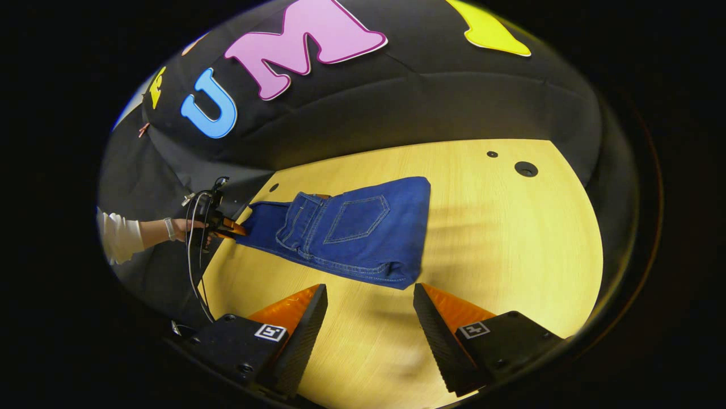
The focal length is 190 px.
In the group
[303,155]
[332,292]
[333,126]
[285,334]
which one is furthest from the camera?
[303,155]

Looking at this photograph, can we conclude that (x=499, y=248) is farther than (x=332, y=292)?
No

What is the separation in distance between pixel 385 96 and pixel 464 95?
0.181m

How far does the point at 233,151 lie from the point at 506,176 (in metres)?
0.941

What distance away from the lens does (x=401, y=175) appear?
16.29 inches

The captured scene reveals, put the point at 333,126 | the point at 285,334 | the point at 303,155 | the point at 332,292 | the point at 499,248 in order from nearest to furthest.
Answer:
the point at 285,334 < the point at 499,248 < the point at 332,292 < the point at 333,126 < the point at 303,155

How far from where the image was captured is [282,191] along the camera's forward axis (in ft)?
2.114

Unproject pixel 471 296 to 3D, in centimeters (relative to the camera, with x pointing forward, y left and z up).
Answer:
(18.3, -14.1, -13.1)

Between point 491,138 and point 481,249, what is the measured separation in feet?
1.134

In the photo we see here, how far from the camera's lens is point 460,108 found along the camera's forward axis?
1.023 feet

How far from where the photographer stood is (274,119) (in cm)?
44.4

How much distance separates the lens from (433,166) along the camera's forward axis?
385 mm

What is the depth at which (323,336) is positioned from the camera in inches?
8.90

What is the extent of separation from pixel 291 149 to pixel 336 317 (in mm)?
596

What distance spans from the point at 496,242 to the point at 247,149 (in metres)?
0.846

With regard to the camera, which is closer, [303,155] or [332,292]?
[332,292]

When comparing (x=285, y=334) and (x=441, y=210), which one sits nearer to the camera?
(x=285, y=334)

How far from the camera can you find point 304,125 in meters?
0.464

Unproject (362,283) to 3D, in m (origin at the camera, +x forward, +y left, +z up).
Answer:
(0.274, 0.003, -0.138)

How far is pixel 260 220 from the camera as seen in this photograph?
1.828ft

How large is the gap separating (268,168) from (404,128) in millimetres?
634

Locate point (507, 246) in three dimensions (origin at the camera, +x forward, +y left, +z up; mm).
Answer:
(199, -209, -62)

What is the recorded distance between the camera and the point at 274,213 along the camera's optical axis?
539 millimetres
